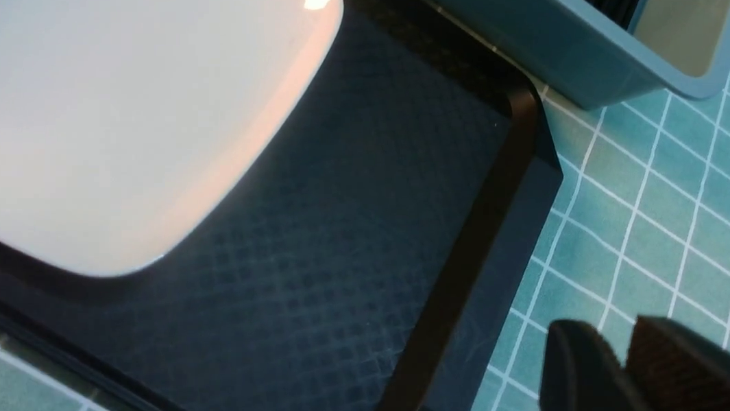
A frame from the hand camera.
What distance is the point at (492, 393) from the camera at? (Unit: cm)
35.9 cm

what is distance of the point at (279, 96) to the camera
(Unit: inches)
14.0 in

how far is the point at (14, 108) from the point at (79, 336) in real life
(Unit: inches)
4.7 in

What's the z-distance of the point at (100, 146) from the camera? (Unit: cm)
32.5 cm

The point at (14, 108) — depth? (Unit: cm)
31.9 cm

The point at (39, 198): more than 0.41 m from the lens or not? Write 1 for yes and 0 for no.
0

